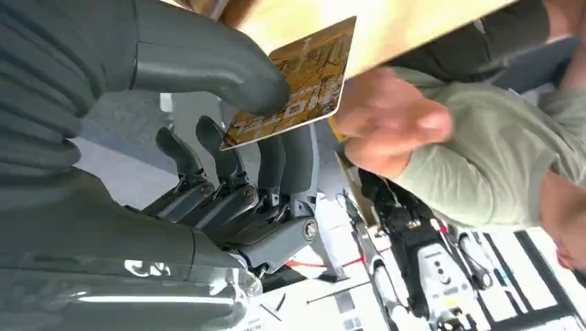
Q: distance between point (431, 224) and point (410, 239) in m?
0.17
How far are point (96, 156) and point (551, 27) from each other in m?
2.03
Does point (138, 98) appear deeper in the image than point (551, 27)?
Yes.
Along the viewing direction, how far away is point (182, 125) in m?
1.34
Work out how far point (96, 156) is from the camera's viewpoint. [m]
1.72
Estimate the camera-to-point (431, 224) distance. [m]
1.80
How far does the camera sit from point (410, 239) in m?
1.76
